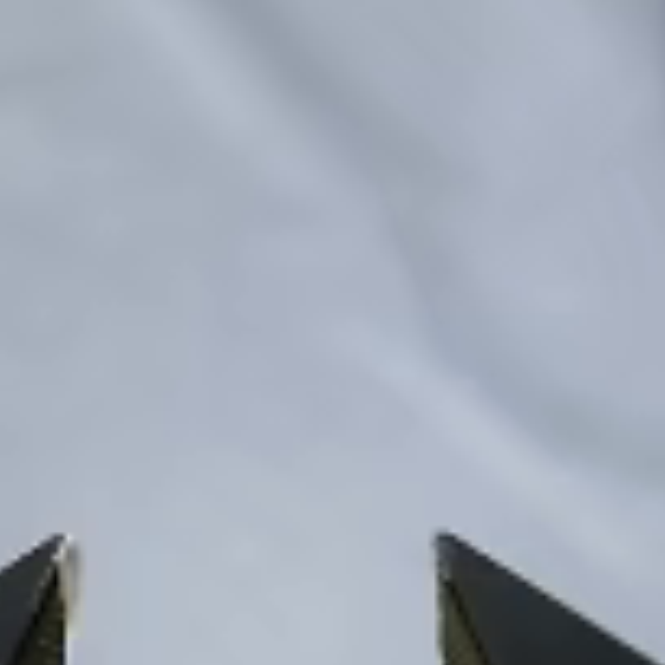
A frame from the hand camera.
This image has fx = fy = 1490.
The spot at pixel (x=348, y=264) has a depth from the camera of 32.5 centimetres.
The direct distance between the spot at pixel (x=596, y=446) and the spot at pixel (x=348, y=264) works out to 6.4 centimetres.
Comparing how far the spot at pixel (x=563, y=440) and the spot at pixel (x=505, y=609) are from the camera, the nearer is the spot at pixel (x=505, y=609).
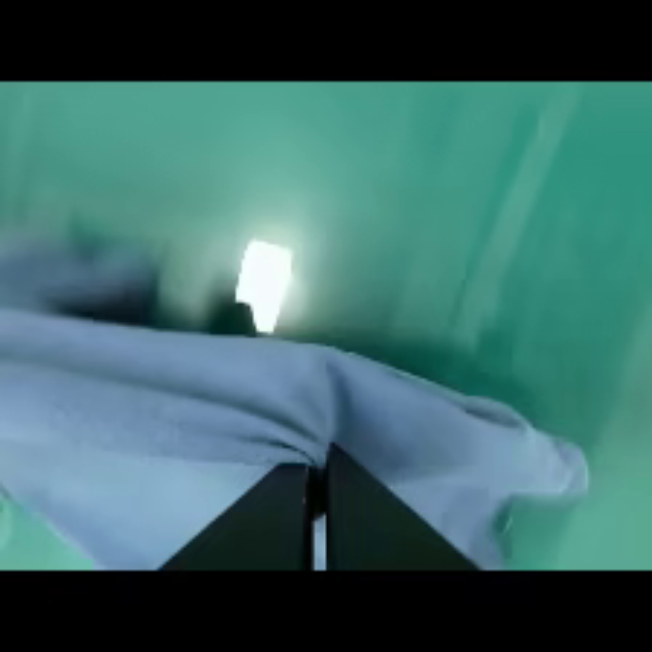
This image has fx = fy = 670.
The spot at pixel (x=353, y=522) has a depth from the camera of 12.3 centimetres.
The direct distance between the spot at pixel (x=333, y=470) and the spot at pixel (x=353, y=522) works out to 2.6 centimetres.
